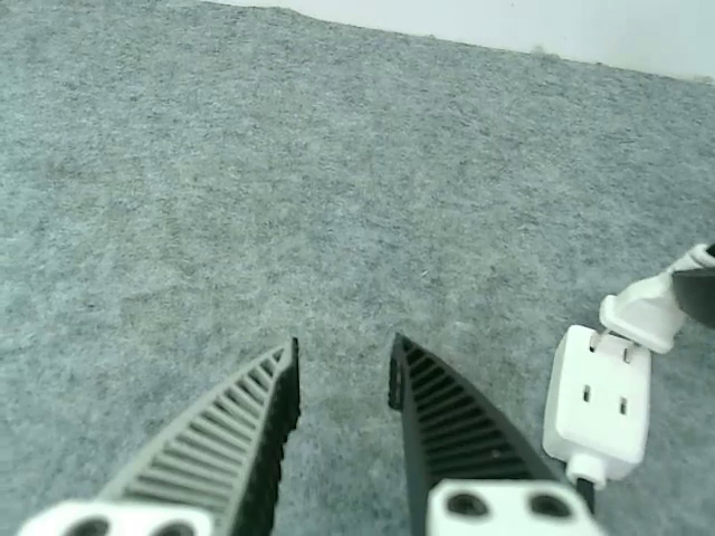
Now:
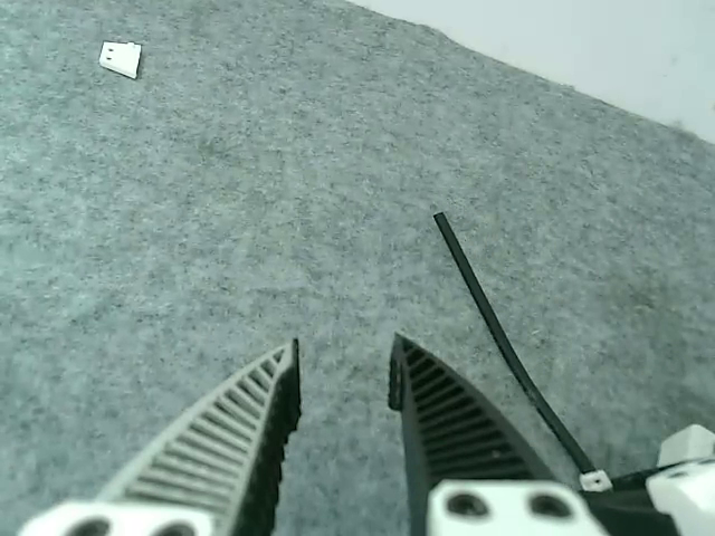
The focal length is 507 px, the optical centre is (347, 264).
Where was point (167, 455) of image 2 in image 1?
on the gripper
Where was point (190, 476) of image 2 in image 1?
on the gripper
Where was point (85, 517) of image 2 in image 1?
on the gripper
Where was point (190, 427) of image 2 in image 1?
on the gripper
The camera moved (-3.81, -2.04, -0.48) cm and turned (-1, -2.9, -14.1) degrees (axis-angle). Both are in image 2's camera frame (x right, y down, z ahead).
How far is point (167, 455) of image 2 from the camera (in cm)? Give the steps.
Same point in image 1: it moves with the camera, so can't triangulate
Estimated depth ≈ 8.8 cm
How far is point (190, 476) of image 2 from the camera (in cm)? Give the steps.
Same point in image 1: it moves with the camera, so can't triangulate
Estimated depth ≈ 8.4 cm
